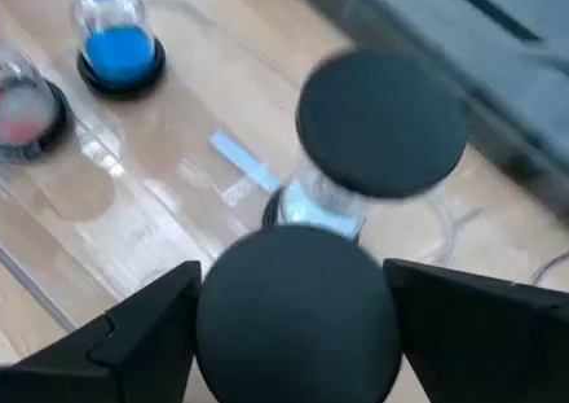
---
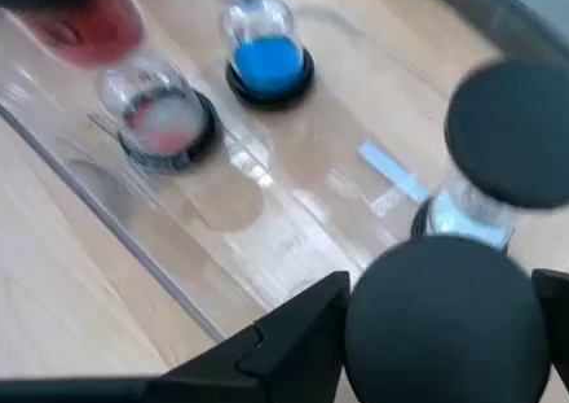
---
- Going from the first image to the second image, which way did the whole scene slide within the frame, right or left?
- Right
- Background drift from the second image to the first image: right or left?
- Left
